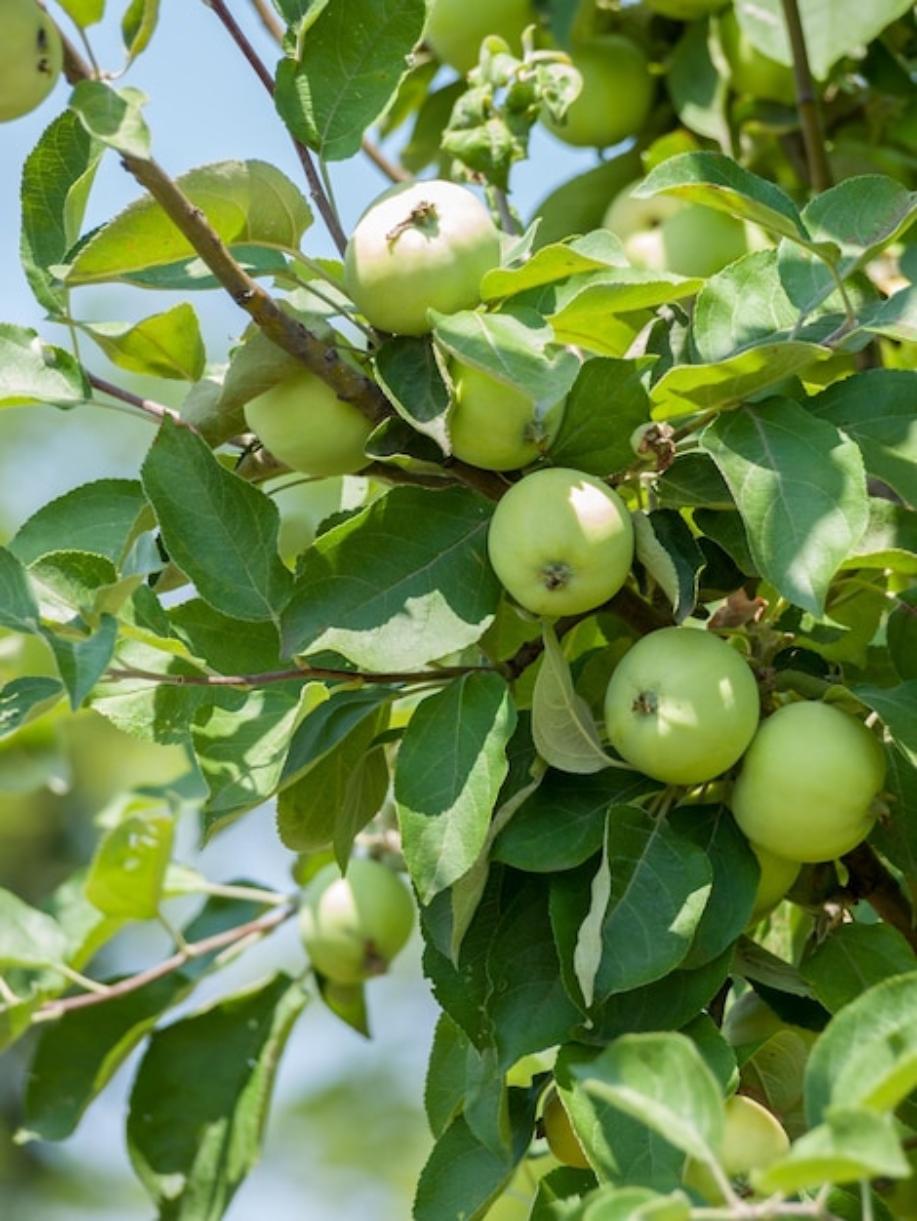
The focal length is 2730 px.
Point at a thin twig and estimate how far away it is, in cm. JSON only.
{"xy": [168, 964], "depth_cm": 113.6}
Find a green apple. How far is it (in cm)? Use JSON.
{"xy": [808, 783], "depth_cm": 80.3}
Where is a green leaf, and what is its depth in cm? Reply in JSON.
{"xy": [112, 1032], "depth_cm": 111.5}
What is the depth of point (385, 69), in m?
0.84
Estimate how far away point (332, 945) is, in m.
1.12
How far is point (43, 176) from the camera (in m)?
0.85
